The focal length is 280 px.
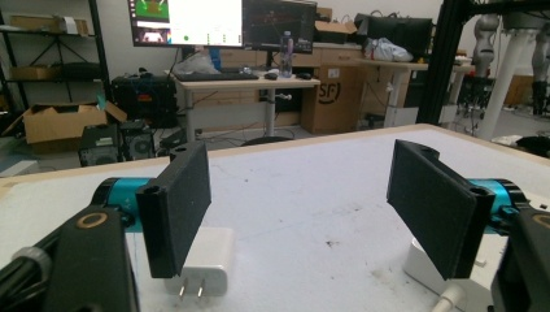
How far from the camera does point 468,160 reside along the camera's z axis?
0.501 meters

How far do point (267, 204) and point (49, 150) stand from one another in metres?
2.337

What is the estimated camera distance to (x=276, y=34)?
1.810 meters

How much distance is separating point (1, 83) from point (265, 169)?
300.5 cm

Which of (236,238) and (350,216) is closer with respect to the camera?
(236,238)

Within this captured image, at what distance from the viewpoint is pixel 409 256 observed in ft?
0.782

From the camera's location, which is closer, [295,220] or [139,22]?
[295,220]

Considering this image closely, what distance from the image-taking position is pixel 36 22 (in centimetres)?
230.5

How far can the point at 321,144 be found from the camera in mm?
538

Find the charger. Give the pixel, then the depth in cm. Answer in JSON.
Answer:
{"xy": [209, 259], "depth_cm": 21.1}

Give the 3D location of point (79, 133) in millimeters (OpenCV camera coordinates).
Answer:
(-1421, -164, 2029)

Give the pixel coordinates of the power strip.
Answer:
(431, 267)

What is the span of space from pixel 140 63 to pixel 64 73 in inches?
25.17

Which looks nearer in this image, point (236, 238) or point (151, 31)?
point (236, 238)

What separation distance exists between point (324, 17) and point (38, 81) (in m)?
2.949

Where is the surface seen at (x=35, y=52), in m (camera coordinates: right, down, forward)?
(-2.133, -0.916, 2.486)

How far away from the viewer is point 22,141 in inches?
89.88

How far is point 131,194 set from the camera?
0.079 meters

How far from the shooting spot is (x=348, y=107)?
2817mm
